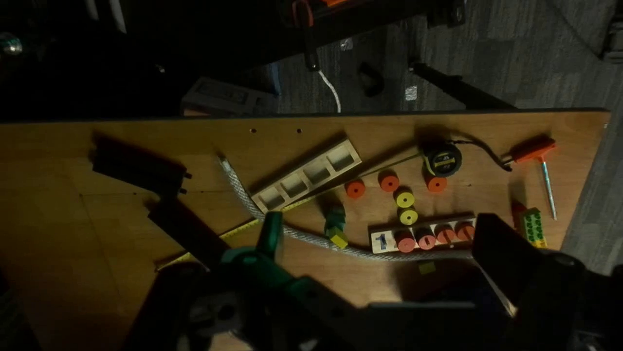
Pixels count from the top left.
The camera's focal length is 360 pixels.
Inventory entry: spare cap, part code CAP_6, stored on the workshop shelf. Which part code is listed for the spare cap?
The part code listed for the spare cap is CAP_6.
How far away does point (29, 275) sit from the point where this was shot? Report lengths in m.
0.789
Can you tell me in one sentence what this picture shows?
A dimly lit wooden table seen from above holds small colourful pieces, wooden holders, a tape measure and a braided cable, with dark gripper parts in the foreground.
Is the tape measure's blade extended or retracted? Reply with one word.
Extended
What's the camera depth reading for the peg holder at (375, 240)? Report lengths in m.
0.740
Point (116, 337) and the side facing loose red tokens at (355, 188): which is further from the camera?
point (116, 337)
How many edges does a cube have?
Twelve edges
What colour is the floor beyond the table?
Dark grey
